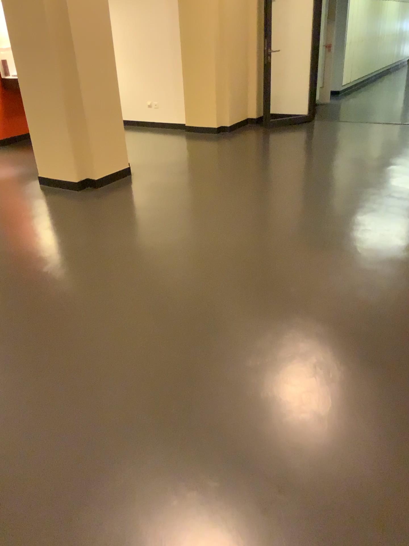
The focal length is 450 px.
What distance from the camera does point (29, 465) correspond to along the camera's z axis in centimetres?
167

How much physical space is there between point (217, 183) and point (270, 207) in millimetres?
853

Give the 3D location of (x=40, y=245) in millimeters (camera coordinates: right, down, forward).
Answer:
(-1254, -167, 3449)

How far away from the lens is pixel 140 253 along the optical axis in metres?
3.23

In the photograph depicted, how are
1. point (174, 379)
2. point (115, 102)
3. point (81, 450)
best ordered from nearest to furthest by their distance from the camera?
1. point (81, 450)
2. point (174, 379)
3. point (115, 102)

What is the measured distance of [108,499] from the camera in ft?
5.02

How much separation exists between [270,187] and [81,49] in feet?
7.11

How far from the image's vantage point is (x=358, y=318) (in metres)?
2.40

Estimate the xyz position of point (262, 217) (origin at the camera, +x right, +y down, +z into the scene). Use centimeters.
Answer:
(49, -41, 372)

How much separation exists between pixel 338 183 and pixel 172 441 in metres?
3.38

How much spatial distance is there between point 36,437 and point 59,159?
11.1 ft

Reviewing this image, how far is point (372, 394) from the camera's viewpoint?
1896mm

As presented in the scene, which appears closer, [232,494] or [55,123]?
[232,494]

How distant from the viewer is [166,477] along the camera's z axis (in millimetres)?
1593

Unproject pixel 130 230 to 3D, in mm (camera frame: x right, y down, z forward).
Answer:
(-594, -296, 3619)

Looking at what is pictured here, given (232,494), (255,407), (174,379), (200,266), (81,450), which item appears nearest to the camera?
(232,494)

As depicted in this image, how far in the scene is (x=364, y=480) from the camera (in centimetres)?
155

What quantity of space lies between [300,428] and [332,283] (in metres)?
1.18

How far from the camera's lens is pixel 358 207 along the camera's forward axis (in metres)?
3.83

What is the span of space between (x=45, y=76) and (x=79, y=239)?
1.74 metres

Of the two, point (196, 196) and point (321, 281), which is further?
point (196, 196)

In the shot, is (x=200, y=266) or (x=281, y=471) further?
(x=200, y=266)

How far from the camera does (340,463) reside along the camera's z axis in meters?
1.62
